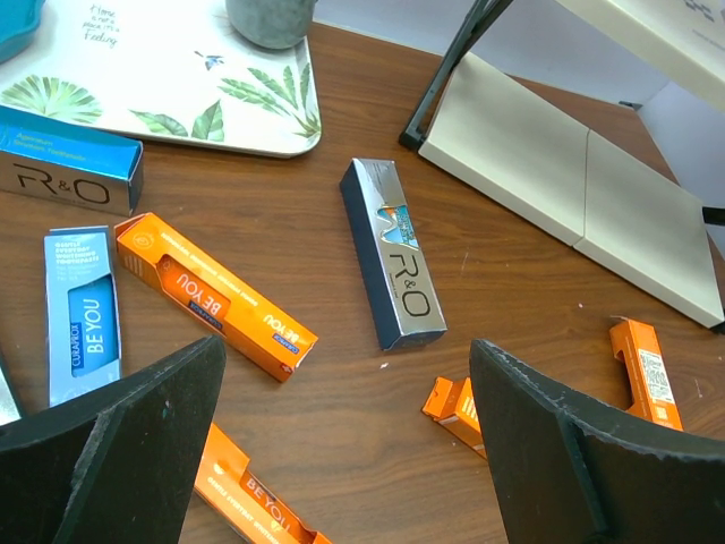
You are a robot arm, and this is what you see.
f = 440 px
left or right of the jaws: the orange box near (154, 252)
left
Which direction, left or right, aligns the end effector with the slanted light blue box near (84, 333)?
left
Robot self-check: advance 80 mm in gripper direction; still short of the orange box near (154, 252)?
Yes.
